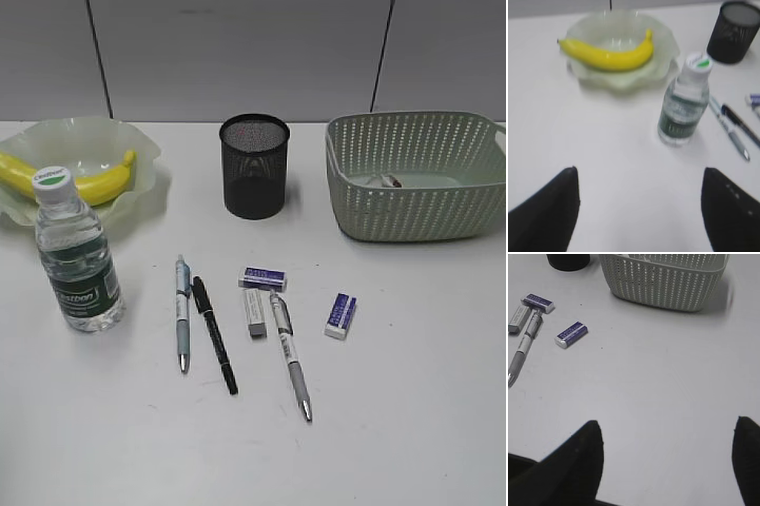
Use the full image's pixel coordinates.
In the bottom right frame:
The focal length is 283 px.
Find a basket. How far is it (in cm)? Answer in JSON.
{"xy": [666, 279], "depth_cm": 43.8}
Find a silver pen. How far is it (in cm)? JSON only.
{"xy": [523, 353], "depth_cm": 40.7}
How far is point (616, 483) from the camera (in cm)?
32.5
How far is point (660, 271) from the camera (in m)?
0.43
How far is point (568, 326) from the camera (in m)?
0.45
